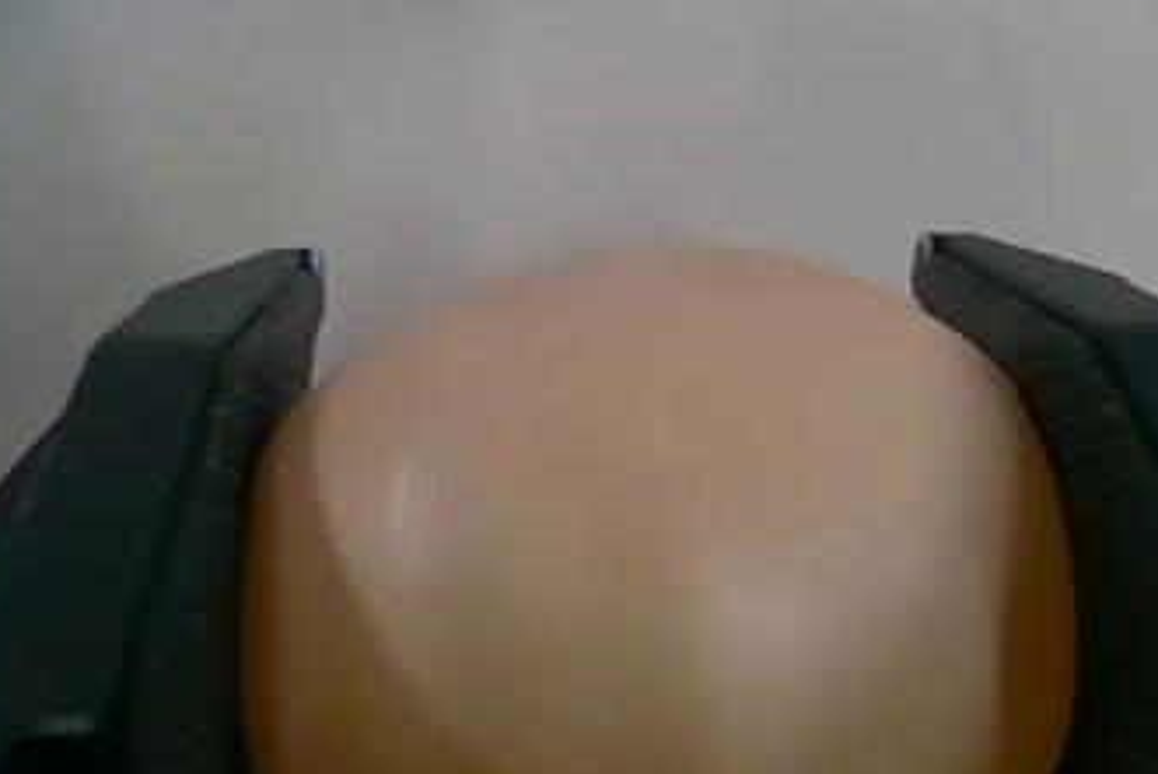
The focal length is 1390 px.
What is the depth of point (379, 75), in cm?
16.1
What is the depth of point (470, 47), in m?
0.166
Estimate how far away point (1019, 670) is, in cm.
7.1
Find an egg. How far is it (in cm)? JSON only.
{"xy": [659, 590], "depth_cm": 6.6}
